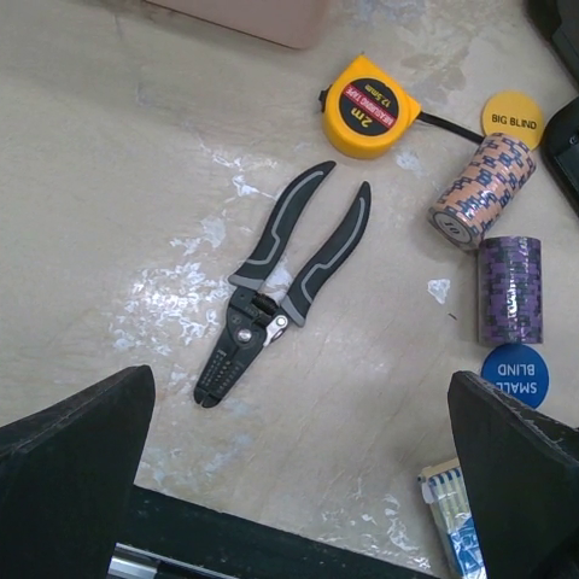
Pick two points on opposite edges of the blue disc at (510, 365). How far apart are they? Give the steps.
Actual span ≈ 4.8 cm
Endpoints: (490, 353), (548, 388)
Span in the image = √((548 - 490)² + (388 - 353)²) = 68 px
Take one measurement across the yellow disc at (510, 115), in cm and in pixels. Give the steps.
Actual span ≈ 4.5 cm
Endpoints: (485, 107), (543, 126)
Span in the image = √((543 - 485)² + (126 - 107)²) = 61 px
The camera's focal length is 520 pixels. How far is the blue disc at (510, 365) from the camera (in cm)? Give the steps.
Depth = focal length × actual span / span in the image = 520 × 4.8 / 68 = 36.7 cm
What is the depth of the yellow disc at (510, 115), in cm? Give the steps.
Depth = focal length × actual span / span in the image = 520 × 4.5 / 61 = 38.4 cm
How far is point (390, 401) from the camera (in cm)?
34.5
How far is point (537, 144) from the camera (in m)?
0.38
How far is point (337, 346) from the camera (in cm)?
34.3
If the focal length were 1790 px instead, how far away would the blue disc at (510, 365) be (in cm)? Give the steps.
Depth = focal length × actual span / span in the image = 1790 × 4.8 / 68 = 126.4 cm
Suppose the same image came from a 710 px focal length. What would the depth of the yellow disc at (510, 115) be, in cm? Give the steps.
Depth = focal length × actual span / span in the image = 710 × 4.5 / 61 = 52.4 cm
